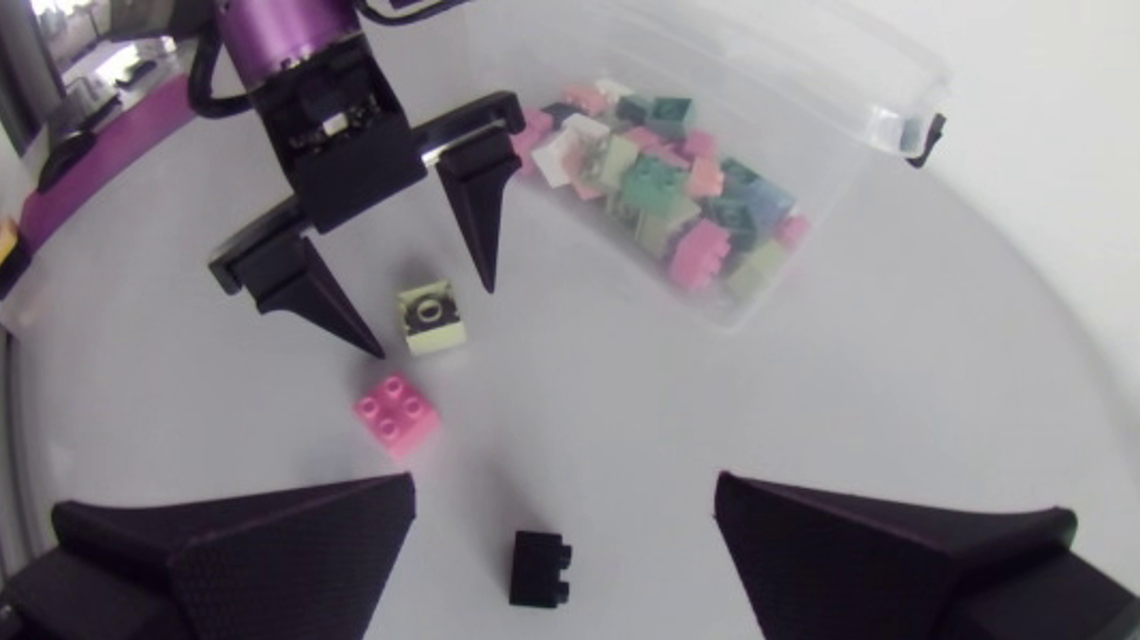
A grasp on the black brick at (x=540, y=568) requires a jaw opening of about 0.8 inches.
